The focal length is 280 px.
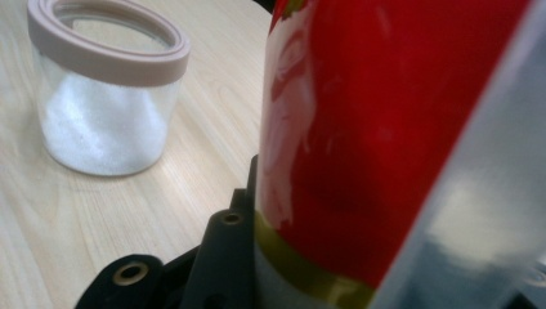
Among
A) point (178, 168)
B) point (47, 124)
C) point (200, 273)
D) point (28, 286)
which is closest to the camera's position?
point (200, 273)

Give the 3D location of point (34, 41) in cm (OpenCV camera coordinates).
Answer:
(-11.8, -5.6, 13.8)

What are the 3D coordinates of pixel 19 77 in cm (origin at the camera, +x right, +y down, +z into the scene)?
(-20.2, -6.1, 22.3)

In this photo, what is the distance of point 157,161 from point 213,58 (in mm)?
222

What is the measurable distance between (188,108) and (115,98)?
0.14m

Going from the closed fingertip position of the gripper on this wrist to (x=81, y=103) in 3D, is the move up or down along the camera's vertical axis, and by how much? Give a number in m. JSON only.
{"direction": "up", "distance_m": 0.034}

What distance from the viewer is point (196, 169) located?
23.3 cm

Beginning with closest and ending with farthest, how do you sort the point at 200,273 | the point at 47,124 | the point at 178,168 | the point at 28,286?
the point at 200,273, the point at 28,286, the point at 47,124, the point at 178,168

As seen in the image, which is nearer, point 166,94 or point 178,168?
point 166,94

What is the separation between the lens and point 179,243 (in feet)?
0.59

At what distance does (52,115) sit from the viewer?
6.42 inches

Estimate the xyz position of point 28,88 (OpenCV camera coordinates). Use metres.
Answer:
(-0.192, -0.052, 0.220)

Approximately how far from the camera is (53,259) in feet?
0.48

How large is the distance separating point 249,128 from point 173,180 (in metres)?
0.12

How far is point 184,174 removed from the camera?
22.4 centimetres

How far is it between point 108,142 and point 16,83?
0.388ft

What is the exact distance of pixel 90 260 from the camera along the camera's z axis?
6.01 inches

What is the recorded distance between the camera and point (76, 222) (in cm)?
16.4

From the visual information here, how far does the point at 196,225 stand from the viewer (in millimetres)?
195

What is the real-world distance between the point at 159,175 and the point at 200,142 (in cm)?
5.7

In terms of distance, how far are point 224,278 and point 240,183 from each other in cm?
18.5

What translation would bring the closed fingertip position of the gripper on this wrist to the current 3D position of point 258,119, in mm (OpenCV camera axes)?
(-25, -48, 215)

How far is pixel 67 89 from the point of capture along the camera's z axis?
0.15 meters

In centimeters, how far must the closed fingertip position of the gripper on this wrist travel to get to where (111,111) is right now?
11.5

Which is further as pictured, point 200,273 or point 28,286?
point 28,286

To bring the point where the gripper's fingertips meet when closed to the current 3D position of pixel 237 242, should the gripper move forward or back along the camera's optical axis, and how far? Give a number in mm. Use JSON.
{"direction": "back", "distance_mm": 43}
